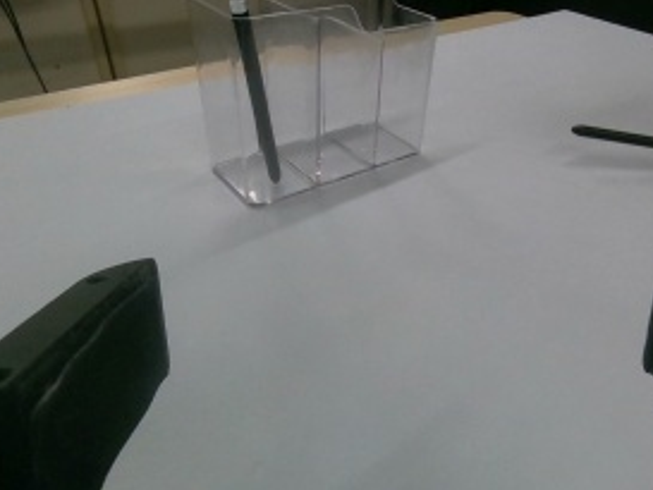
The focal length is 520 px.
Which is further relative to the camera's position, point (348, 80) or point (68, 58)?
point (68, 58)

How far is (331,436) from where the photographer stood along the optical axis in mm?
180

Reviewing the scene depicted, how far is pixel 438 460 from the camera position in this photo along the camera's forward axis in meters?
0.173

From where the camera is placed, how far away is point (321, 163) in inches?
11.68

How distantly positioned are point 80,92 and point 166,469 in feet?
1.338

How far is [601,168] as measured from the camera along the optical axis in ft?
1.086

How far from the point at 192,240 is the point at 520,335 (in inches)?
6.47

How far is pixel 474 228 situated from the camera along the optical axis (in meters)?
0.278

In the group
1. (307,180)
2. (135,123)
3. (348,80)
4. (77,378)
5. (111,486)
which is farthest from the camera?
(135,123)

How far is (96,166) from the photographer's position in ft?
1.071

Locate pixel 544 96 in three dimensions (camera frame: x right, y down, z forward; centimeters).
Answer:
(18.4, -12.5, 42.6)

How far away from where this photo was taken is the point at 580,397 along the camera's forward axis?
192mm

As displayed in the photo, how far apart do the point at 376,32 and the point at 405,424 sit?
0.196m

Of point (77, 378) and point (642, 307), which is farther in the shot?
point (642, 307)

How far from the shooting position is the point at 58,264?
25.2cm

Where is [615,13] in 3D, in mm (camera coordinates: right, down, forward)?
(635, -510, 1095)

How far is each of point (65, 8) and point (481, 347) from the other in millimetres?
1417

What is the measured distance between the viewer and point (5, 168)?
1.056ft

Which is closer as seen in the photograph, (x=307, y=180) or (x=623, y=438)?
(x=623, y=438)

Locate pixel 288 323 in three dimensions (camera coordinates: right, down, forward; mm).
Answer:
(-16, 34, 223)

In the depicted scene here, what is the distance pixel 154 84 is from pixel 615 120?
15.74 inches

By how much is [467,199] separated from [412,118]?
63 millimetres

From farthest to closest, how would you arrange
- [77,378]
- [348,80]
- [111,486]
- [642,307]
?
[348,80] → [642,307] → [111,486] → [77,378]
